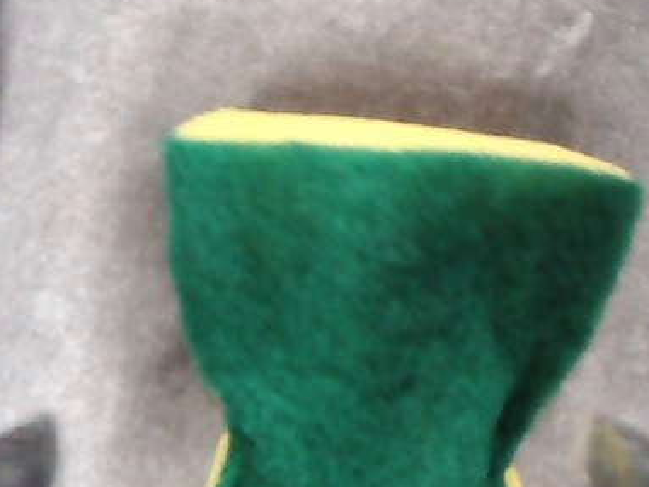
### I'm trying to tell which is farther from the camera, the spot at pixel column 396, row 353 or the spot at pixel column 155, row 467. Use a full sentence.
When the spot at pixel column 396, row 353 and the spot at pixel column 155, row 467 are compared by camera distance, the farther is the spot at pixel column 155, row 467.

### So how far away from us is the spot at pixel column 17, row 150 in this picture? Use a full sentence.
The spot at pixel column 17, row 150 sits 14.1 cm from the camera.

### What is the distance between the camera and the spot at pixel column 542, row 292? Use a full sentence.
The distance between the lens and the spot at pixel column 542, row 292 is 10.7 cm.

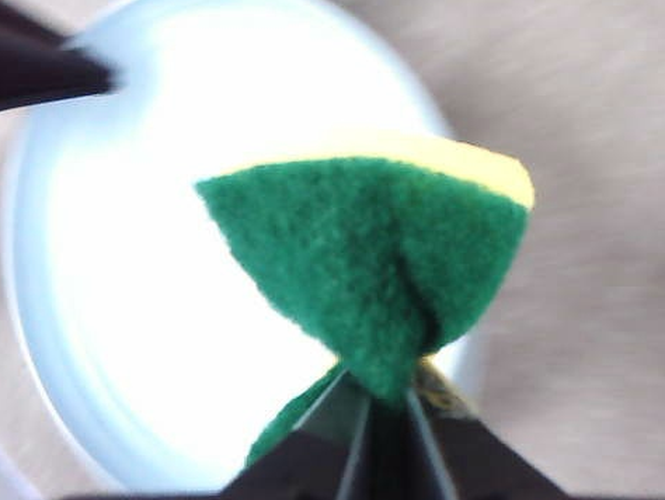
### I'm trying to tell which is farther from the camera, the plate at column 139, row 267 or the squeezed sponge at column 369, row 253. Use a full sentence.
When the plate at column 139, row 267 and the squeezed sponge at column 369, row 253 are compared by camera distance, the farther is the plate.

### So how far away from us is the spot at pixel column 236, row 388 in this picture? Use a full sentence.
The spot at pixel column 236, row 388 sits 26.8 cm from the camera.

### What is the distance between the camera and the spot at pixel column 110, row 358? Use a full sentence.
The distance between the lens and the spot at pixel column 110, row 358 is 29.5 cm.

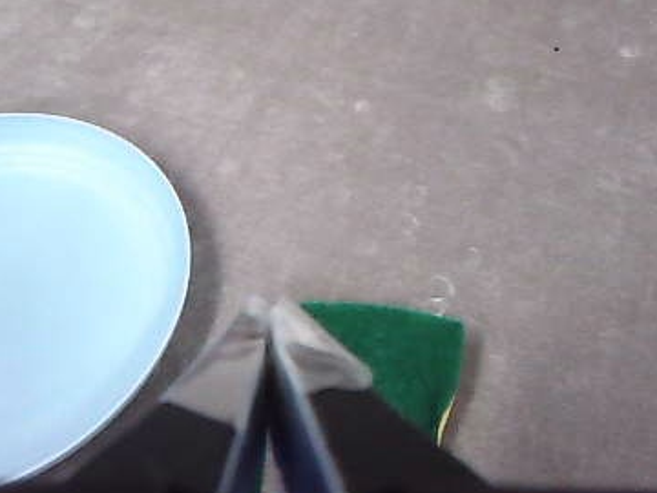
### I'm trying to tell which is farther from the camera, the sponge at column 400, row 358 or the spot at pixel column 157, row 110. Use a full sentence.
When the sponge at column 400, row 358 and the spot at pixel column 157, row 110 are compared by camera distance, the farther is the spot at pixel column 157, row 110.

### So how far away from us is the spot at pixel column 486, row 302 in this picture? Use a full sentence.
The spot at pixel column 486, row 302 sits 37.8 cm from the camera.

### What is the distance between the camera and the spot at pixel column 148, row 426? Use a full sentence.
The distance between the lens and the spot at pixel column 148, row 426 is 9.2 cm.

